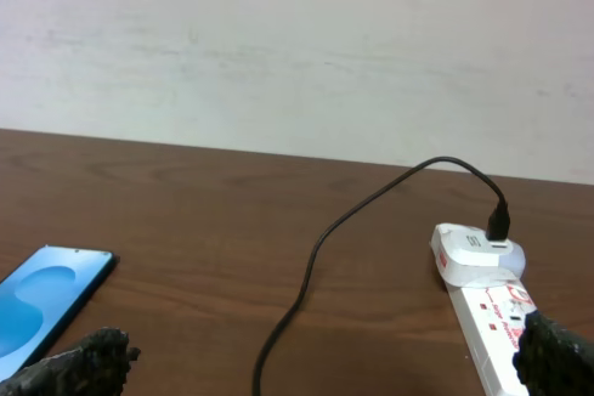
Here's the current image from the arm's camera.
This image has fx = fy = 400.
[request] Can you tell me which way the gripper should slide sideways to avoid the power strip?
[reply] Left.
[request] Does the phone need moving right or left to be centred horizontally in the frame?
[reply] Right.
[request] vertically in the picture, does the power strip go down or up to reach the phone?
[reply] Down.
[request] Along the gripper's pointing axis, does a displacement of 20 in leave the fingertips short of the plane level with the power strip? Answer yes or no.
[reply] No.
